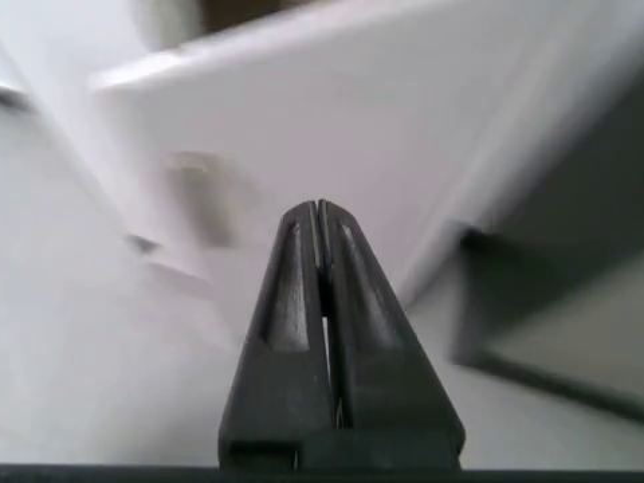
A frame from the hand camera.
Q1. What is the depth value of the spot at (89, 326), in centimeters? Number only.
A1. 101.0

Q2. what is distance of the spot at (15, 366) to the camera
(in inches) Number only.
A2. 38.2

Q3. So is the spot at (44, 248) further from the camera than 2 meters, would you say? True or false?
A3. false

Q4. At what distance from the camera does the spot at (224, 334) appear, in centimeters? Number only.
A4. 102.1

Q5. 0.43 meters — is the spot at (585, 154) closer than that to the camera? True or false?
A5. false

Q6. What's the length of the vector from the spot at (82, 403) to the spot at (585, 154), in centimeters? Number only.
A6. 107.3

